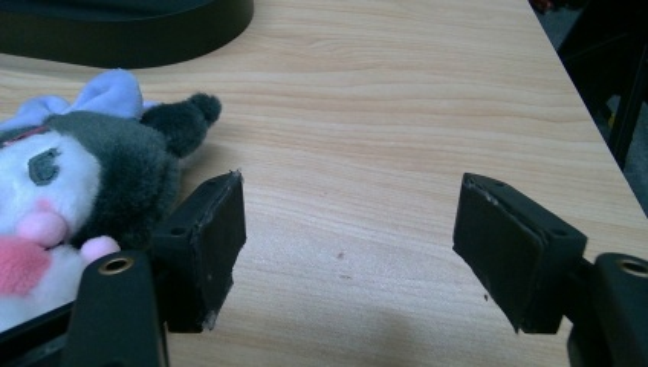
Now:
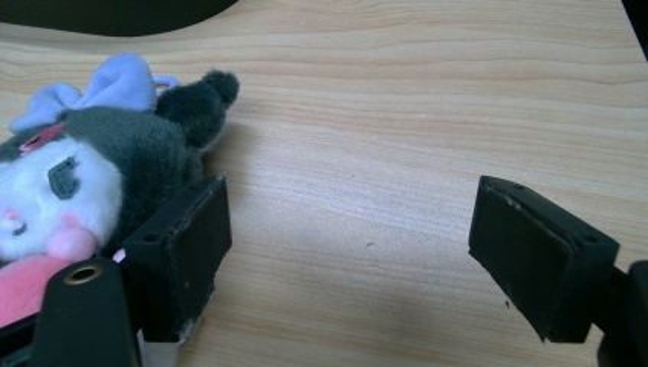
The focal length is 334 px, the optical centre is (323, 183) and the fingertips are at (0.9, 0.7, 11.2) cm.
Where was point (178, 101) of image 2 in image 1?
[162, 113]
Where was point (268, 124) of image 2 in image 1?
[246, 146]
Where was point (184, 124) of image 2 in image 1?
[166, 133]
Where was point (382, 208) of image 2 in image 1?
[357, 223]
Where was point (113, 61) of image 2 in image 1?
[105, 75]
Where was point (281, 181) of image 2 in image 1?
[257, 196]
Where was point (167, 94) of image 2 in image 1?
[152, 108]
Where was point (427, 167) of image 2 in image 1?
[396, 187]
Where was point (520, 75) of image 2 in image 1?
[478, 112]
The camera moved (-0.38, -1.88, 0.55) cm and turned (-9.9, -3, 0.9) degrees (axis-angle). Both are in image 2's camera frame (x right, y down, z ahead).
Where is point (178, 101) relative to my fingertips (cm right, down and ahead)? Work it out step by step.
In image 1: (162, 113)
Lens distortion: small
Without the rotation = (162, 113) rotated by (9.9, 3, -0.9) degrees = (174, 55)
Parallax in y = 55 − 101 = -46 px
Pixels from centre = 55 − 183 = -128 px
Depth = (focal length × move down − pixels from centre × move ahead) / parallax = (334 × (-1.88) − (-128) × 0.55) / (-46) = (-627.92 − (-70.4)) / (-46) = -557.52 / (-46) = 12.1 cm
Right of the camera = (x − centre x) × depth / focal length = (178 − 323) × 12.1 / 334 = -5.3 cm
Down from the camera = (y − centre y) × depth / focal length = (101 − 183) × 12.1 / 334 = -3.0 cm
From the fingertips = (right, down, depth) − fingertips = (-5.3, -3.0, 12.1) − (0.9, 0.7, 11.2) = (-6.2, -3.7, 0.9) cm
Between the fingers? no
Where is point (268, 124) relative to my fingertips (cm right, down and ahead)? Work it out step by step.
In image 1: (246, 146)
Lens distortion: small
Without the rotation = (246, 146) rotated by (9.9, 3, -0.9) degrees = (261, 88)
Parallax in y = 88 − 124 = -36 px
Pixels from centre = 88 − 183 = -95 px
Depth = (focal length × move down − pixels from centre × move ahead) / parallax = (334 × (-1.88) − (-95) × 0.55) / (-36) = (-627.92 − (-52.25)) / (-36) = -575.67 / (-36) = 16.0 cm
Right of the camera = (x − centre x) × depth / focal length = (268 − 323) × 16.0 / 334 = -2.6 cm
Down from the camera = (y − centre y) × depth / focal length = (124 − 183) × 16.0 / 334 = -2.8 cm
From the fingertips = (right, down, depth) − fingertips = (-2.6, -2.8, 16.0) − (0.9, 0.7, 11.2) = (-3.5, -3.5, 4.8) cm
Between the fingers? no
